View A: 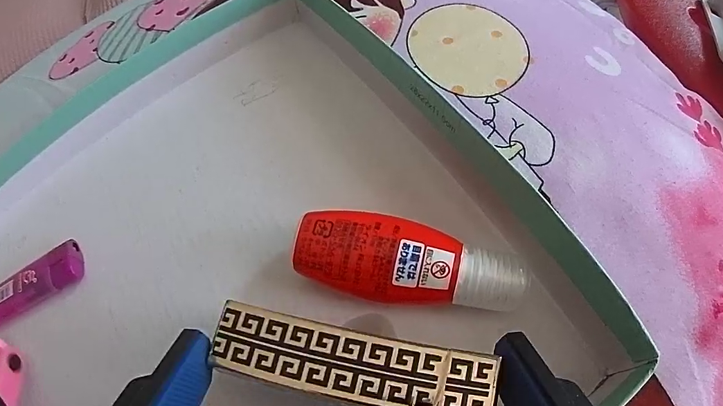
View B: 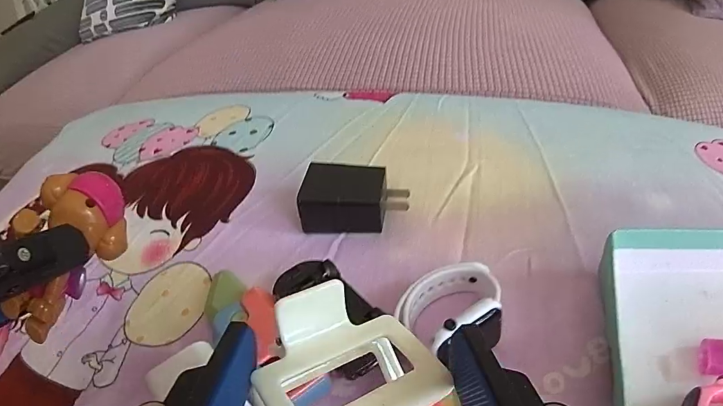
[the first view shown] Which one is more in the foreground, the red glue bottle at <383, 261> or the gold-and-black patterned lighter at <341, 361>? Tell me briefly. The gold-and-black patterned lighter, by the look of it.
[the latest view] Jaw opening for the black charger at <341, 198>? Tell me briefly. Around 0.044 m, I'd say.
